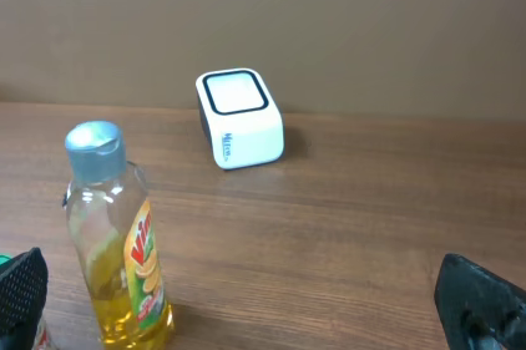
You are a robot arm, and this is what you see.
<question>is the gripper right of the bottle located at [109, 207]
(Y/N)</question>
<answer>Y.</answer>
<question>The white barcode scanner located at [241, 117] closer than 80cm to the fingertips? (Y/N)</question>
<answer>Y.</answer>
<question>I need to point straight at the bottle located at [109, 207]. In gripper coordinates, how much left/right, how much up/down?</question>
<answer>Left by 7.5cm and down by 6.5cm.</answer>
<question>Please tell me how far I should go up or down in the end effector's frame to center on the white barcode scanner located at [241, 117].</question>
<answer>Down by 12.2cm.</answer>
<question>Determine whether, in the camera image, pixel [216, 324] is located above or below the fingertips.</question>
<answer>Below.</answer>
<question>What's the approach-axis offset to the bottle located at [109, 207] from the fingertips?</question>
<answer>11.4cm.</answer>
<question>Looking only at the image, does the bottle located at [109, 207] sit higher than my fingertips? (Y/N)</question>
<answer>Y.</answer>
